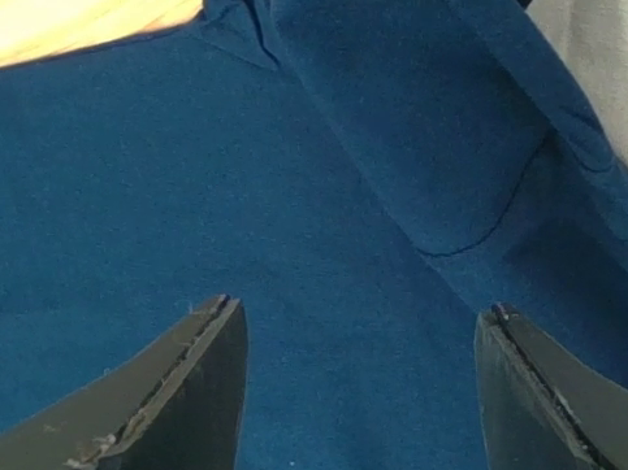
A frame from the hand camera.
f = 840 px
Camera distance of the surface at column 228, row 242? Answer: 31.2 cm
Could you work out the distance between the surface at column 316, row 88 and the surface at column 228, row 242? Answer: 13.8 cm
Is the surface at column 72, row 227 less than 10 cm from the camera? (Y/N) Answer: N
